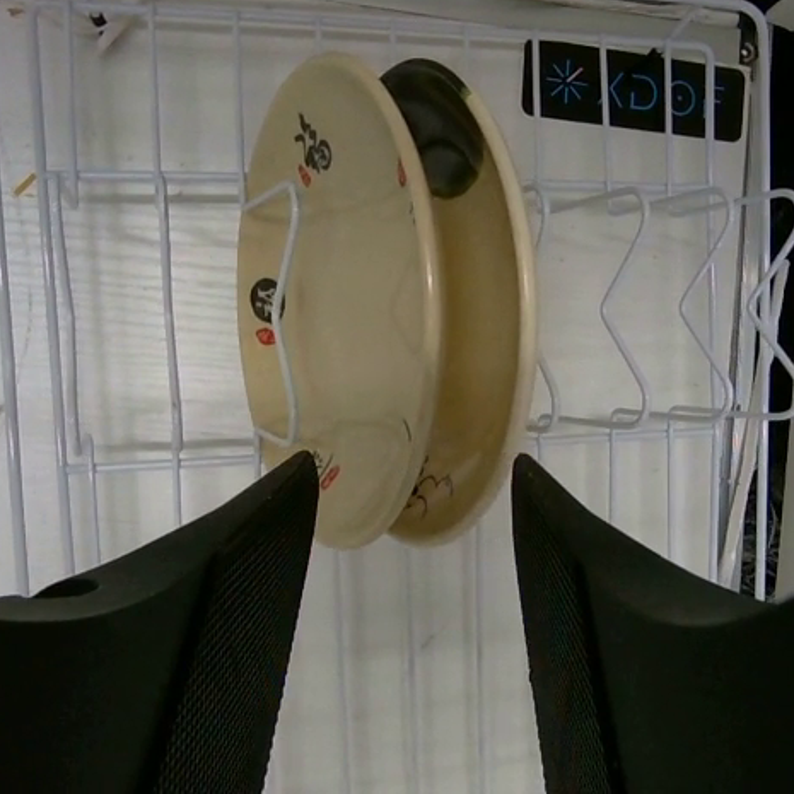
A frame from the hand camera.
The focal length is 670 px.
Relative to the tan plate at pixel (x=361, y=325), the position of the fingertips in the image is lower.
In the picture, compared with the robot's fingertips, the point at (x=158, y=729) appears lower.
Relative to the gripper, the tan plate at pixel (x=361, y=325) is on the left.
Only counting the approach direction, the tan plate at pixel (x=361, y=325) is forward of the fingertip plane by 6.7 centimetres.
